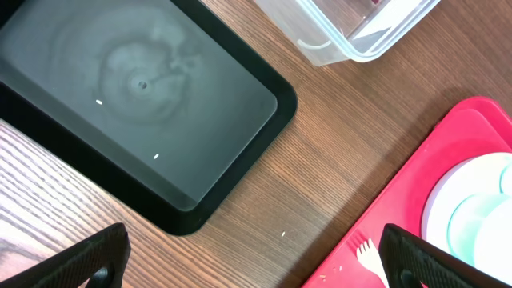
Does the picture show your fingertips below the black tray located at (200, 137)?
yes
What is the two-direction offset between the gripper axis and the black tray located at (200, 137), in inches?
left 2.4 inches, then down 1.7 inches
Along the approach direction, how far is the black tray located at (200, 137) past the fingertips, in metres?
0.184 metres
